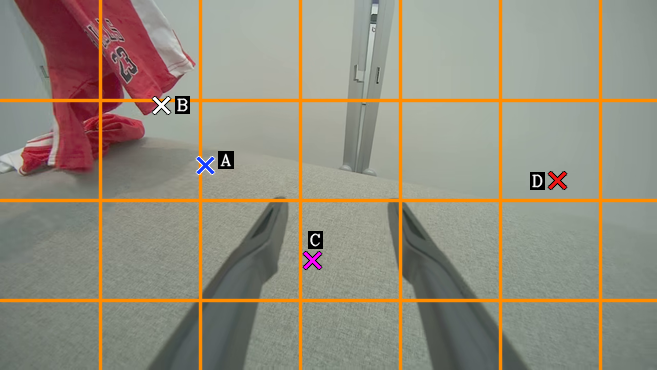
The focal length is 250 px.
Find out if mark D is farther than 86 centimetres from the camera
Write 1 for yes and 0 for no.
0
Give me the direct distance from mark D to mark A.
76.8 centimetres.
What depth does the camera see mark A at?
40.2 centimetres.
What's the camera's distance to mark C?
23.8 centimetres.
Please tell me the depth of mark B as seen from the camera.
81.6 centimetres.
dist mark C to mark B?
85.2 centimetres.
